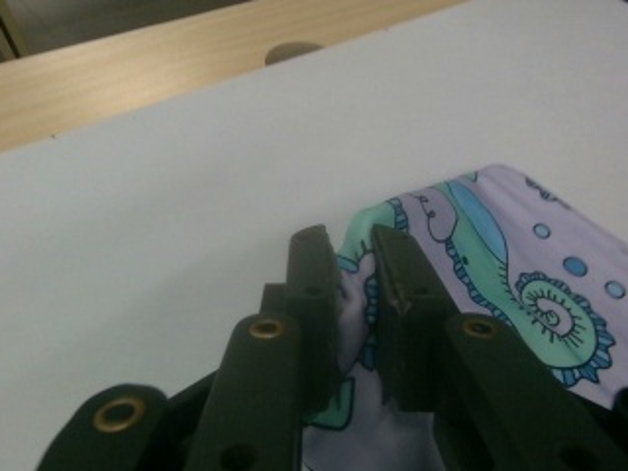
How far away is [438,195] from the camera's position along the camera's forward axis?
16.8 cm

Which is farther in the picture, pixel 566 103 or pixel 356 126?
pixel 566 103

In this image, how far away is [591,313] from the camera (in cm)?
14.3

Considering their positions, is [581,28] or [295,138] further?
[581,28]

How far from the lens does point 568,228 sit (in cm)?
16.0

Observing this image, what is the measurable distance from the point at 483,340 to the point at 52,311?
12.7 cm

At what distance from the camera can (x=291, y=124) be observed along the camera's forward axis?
196 mm

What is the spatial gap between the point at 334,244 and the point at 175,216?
60 mm

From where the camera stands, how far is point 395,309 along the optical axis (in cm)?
8.0

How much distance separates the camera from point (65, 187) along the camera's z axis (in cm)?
16.1

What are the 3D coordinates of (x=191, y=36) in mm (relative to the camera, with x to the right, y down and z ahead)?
(-79, -128, 271)

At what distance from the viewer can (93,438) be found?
0.173ft

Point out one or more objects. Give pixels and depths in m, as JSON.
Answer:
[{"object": "cloth", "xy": [521, 285], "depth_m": 0.147}]

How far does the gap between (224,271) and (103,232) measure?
0.047m

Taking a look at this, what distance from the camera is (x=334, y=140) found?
0.632 ft

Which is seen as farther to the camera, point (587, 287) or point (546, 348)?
point (587, 287)

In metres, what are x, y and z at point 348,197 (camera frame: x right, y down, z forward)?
(0.014, -0.016, 0.173)

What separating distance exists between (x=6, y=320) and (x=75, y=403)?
37 mm
